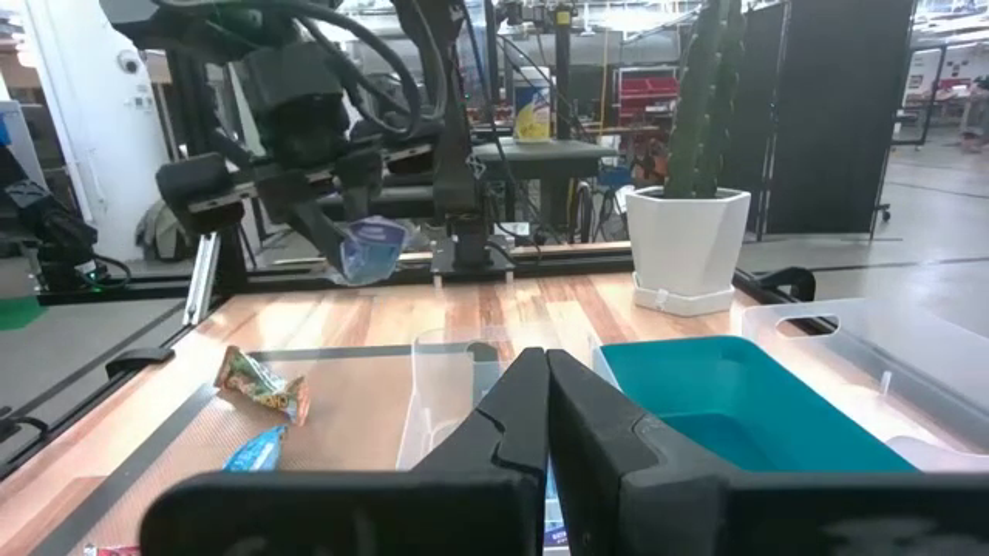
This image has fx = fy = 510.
Operator: If the camera swivels sideways, in which direction, left or right, is the white pot at (685, 230) lost before it is ever centred? Answer in JSON.
Robot: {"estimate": "left"}
Operator: In a 1x2 grid whose cells are indexed by increasing x, which cell contains the white pot at (685, 230), column 0 or column 1? Answer in JSON.
Robot: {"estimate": "column 1"}
Operator: Which side of the teal tub at (719, 391) do I nudge, left or right, so it ends up farther from the middle of the image? Answer in JSON.
Robot: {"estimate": "left"}
Operator: Of left or right, which half of the picture lacks the part of the teal tub at (719, 391)? Answer in JSON.
Robot: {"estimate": "left"}
